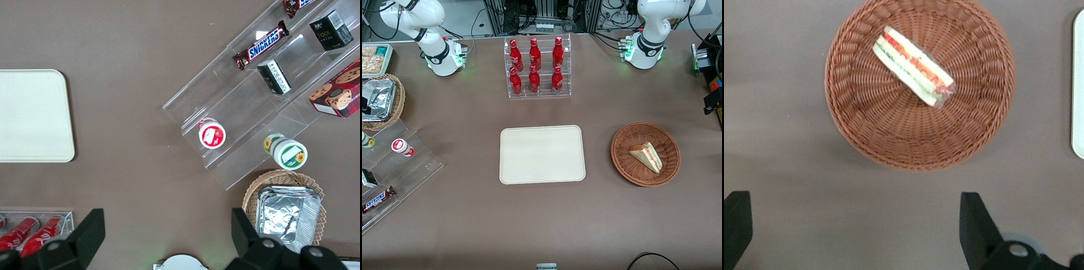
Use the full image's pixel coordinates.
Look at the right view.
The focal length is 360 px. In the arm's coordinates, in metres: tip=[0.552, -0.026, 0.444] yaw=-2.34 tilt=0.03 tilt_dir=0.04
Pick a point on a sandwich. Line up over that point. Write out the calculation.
Sandwich: at (913, 66)
Going straight down, the gripper lands at: (882, 77)
Error right in the picture ≈ 0.046 m
Error up in the picture ≈ 0.027 m
Picture right, in the arm's axes = (cos(yaw), sin(yaw)) = (cos(-2.34), sin(-2.34)) = (-0.696, -0.718)
Picture up, in the arm's axes = (-sin(yaw), cos(yaw)) = (0.718, -0.696)
Move = error right · picture right + error up · picture up = 0.046 · (-0.696, -0.718) + 0.027 · (0.718, -0.696) = (-0.013, -0.052) m
Goal = tip + move = (0.552, -0.026) + (-0.013, -0.052) = (0.539, -0.078) m
Distance to move = √((-0.013)² + (-0.052)²) = 0.054 m
Lined up to begin with (within 0.02 m)? 0.054 ≥ 0.02, so no
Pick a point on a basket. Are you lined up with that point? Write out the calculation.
Basket: at (855, 125)
Going straight down, the gripper lands at: (882, 77)
Error right in the picture ≈ -0.044 m
Error up in the picture ≈ -0.076 m
Picture right, in the arm's axes = (cos(yaw), sin(yaw)) = (cos(-2.34), sin(-2.34)) = (-0.696, -0.718)
Picture up, in the arm's axes = (-sin(yaw), cos(yaw)) = (0.718, -0.696)
Move = error right · picture right + error up · picture up = -0.044 · (-0.696, -0.718) + (-0.076) · (0.718, -0.696) = (-0.024, 0.084) m
Goal = tip + move = (0.552, -0.026) + (-0.024, 0.084) = (0.528, 0.058) m
Distance to move = √((-0.024)² + 0.084²) = 0.087 m
Lined up (within 0.02 m)? 0.087 ≥ 0.02, so no
